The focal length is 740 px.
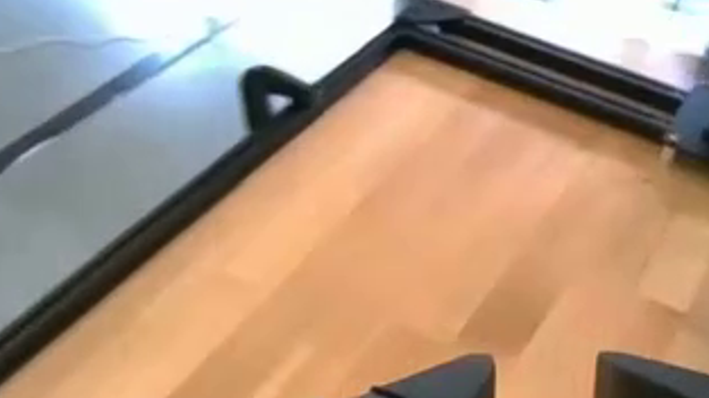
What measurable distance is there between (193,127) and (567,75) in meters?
1.77

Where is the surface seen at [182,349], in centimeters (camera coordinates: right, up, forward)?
(-12.3, -11.1, 55.2)

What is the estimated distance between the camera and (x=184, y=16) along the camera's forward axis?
9.577ft

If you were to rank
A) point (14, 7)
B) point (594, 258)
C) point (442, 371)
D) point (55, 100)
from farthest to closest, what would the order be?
point (14, 7) → point (55, 100) → point (594, 258) → point (442, 371)

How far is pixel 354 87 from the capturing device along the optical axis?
31.20 inches

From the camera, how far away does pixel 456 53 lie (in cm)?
81.0

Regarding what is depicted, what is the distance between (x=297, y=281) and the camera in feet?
1.96

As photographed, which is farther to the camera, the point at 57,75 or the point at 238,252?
the point at 57,75

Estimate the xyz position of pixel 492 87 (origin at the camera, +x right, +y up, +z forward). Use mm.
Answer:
(150, 119, 788)

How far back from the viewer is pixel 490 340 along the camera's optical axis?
21.28 inches

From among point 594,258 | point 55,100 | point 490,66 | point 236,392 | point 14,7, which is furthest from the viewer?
point 14,7

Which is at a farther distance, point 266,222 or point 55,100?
point 55,100

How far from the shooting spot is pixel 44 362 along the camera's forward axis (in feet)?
1.80

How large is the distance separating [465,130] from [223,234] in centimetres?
25.9

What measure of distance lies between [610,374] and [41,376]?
520 millimetres

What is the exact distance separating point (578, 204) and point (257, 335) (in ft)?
1.00

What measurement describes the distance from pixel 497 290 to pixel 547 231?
0.08 m

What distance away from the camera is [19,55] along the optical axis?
8.909 feet

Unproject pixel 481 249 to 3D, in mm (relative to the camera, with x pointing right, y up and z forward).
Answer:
(108, -43, 613)

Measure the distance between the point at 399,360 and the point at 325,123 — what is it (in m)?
0.29

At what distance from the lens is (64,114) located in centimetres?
245.3

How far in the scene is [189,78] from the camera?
2606mm

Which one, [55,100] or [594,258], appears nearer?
[594,258]
